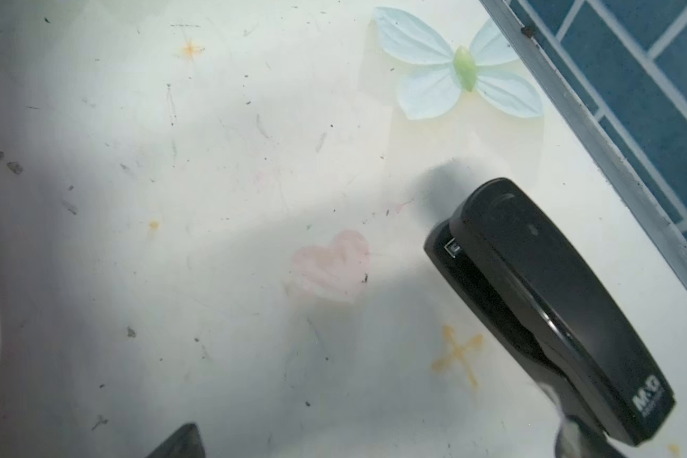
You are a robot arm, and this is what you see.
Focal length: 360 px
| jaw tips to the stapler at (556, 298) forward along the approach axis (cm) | 4 |
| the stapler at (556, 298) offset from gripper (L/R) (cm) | 7 to the right |
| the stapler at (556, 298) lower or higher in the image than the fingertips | higher |
